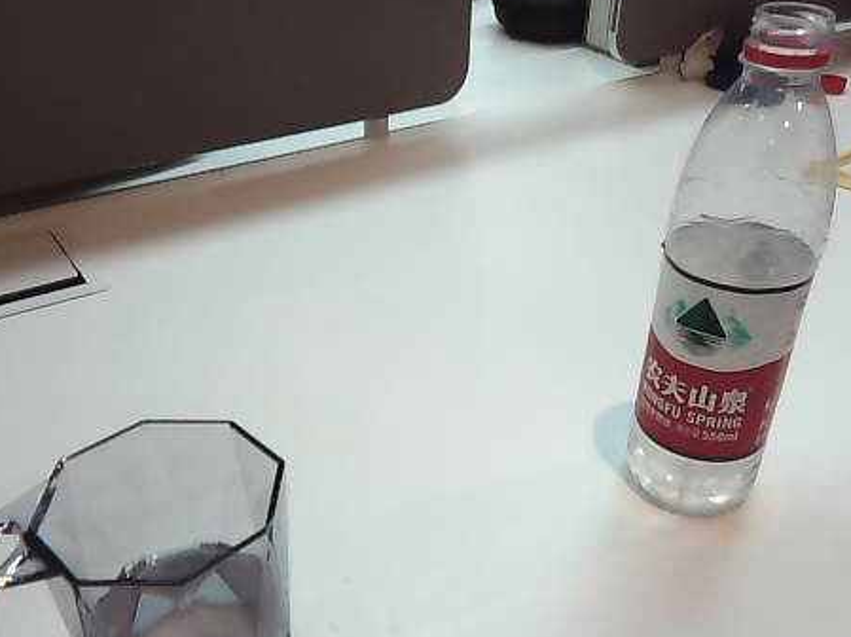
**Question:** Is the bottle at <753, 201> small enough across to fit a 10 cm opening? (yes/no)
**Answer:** yes

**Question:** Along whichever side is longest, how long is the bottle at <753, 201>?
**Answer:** 231 mm

